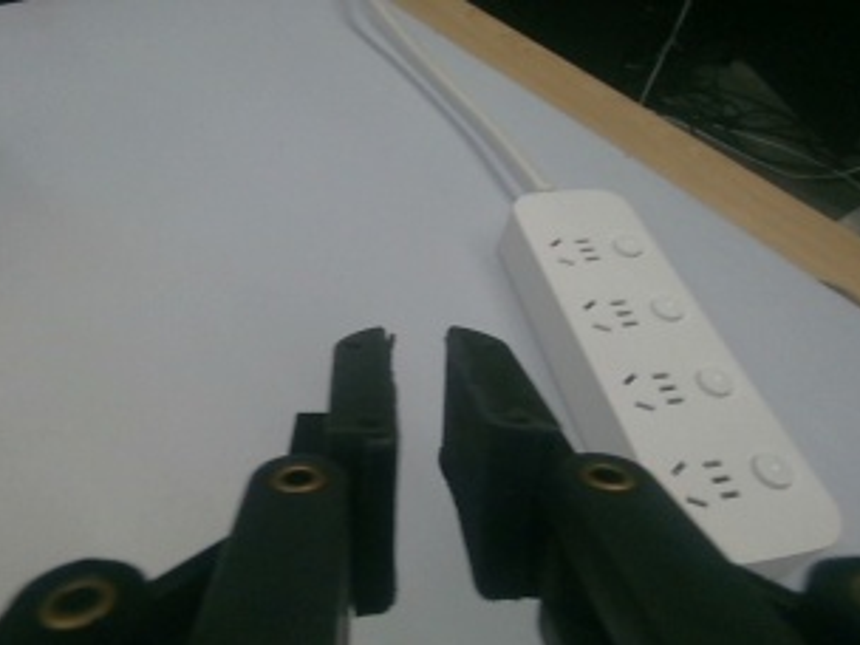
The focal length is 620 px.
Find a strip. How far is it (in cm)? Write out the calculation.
Position in the image: (663, 369)
Endpoints: (519, 198), (769, 562)
Span in pixels = sqrt((769 - 519)^2 + (562 - 198)^2) = 442 px
True span ≈ 19.4 cm
Distance from the camera = focal length * true span / span in pixels = 620 * 19.4 / 442 = 27.2 cm
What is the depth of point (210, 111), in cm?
40.9
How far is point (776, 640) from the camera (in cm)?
4.9
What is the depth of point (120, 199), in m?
0.349
